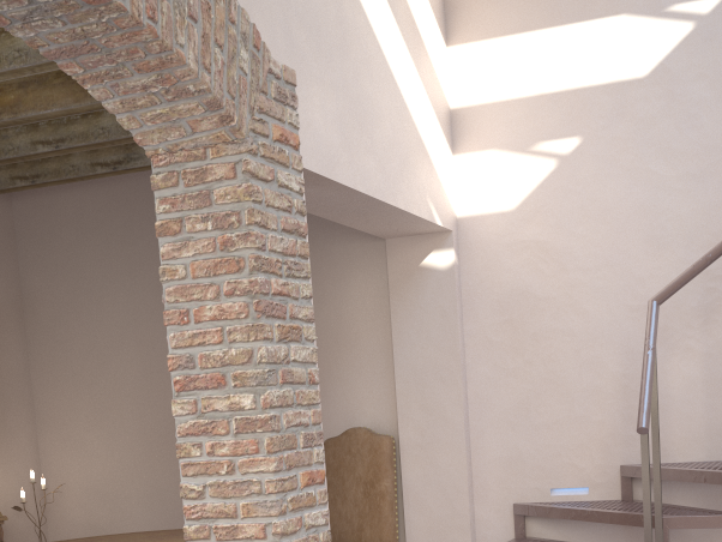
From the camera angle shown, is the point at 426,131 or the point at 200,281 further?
the point at 426,131

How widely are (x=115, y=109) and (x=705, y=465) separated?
3.08 metres

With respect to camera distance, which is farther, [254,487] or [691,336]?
[691,336]

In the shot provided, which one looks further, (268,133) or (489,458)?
(489,458)

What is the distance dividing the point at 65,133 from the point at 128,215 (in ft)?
3.76

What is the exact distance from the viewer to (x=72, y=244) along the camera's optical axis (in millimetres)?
7074

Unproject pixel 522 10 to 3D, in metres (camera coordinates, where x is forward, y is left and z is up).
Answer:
(6.07, -0.84, 1.30)

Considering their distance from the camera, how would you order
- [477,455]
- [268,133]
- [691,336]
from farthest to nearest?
[477,455], [691,336], [268,133]

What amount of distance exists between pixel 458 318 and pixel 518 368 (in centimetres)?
42

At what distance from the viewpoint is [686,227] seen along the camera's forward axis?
18.4ft

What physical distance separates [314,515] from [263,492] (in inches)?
12.4

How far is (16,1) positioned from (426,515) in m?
3.52

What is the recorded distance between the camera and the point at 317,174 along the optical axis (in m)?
4.51

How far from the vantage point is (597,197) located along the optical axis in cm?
581

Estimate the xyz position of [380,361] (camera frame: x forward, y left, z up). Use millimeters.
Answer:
(6198, -109, -501)

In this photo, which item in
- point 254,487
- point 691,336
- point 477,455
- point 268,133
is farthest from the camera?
point 477,455

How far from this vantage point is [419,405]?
5.99m

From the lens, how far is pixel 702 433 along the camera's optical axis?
17.9 ft

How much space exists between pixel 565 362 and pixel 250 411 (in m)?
2.41

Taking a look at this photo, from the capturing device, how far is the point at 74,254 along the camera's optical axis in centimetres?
706

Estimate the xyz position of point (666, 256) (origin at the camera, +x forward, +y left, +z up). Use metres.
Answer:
(5.63, -1.55, 0.08)

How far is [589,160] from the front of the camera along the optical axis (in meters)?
5.85

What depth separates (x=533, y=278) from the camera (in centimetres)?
590
